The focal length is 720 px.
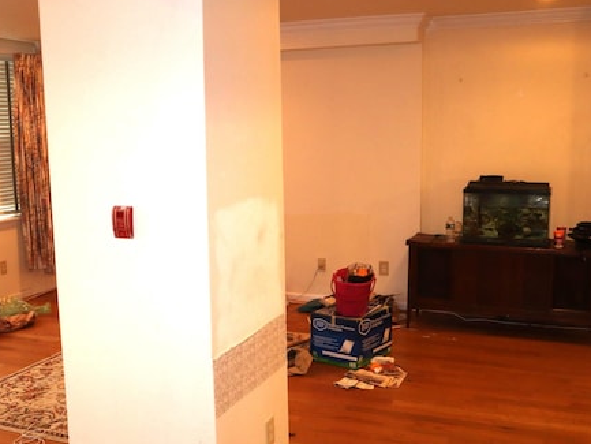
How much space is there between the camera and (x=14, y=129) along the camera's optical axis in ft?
20.2

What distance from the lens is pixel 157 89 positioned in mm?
2317

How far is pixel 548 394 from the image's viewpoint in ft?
13.6

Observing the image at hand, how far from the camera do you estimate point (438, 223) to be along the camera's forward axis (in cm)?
588

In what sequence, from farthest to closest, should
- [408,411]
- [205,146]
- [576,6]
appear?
[576,6]
[408,411]
[205,146]

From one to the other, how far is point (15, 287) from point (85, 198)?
416cm

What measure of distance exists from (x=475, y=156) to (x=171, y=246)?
151 inches

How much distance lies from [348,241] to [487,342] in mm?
1473

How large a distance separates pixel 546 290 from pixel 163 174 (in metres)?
3.60

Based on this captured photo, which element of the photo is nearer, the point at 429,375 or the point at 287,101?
the point at 429,375

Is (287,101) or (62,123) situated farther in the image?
(287,101)

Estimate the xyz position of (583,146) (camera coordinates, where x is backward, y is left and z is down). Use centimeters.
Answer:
(-545, -211, -55)

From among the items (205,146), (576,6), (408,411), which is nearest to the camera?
(205,146)

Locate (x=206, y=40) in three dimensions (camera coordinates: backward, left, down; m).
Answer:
(-2.24, 0.28, -0.57)

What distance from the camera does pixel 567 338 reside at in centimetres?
523

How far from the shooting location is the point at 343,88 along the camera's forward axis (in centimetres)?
589

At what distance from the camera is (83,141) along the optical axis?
2473 millimetres

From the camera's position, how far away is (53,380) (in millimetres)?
4310

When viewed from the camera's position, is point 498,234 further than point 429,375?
Yes

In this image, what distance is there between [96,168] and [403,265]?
152 inches

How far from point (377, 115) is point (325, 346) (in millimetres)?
2113

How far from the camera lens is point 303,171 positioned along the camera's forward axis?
610 centimetres

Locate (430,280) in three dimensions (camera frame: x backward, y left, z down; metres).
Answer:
(-5.55, -1.03, 0.45)
